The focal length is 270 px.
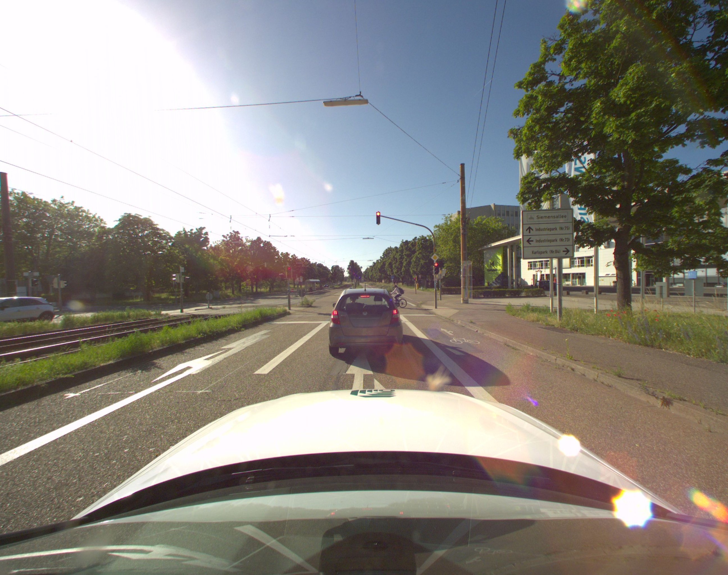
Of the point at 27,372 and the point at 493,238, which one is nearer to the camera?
the point at 27,372

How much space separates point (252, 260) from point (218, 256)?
41.4ft

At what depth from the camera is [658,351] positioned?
5.81 metres

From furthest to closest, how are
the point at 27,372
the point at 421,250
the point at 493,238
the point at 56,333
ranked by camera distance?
1. the point at 421,250
2. the point at 493,238
3. the point at 56,333
4. the point at 27,372

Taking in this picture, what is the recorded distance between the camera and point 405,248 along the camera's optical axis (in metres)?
67.1

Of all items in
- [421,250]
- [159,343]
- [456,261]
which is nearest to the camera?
[159,343]

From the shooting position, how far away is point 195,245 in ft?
147

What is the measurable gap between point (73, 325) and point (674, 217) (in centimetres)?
2491

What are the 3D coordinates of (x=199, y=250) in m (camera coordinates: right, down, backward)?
(-28.32, -5.87, -45.56)

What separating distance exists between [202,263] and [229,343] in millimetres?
52768

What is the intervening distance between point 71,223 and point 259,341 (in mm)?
55648

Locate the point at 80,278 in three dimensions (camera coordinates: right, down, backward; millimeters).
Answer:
(-41946, -1048, -39639)

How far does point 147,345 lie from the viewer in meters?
6.13

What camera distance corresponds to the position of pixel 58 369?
458cm

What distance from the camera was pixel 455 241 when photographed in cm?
5541

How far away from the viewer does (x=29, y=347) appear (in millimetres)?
7703

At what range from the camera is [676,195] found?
28.9 feet

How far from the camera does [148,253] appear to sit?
3731cm

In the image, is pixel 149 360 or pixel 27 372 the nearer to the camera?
pixel 27 372

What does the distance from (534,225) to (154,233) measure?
158 ft

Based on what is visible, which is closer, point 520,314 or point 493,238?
point 520,314

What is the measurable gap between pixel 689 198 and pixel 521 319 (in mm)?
6150

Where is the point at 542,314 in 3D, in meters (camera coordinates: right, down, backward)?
(8.53, 1.36, -13.38)
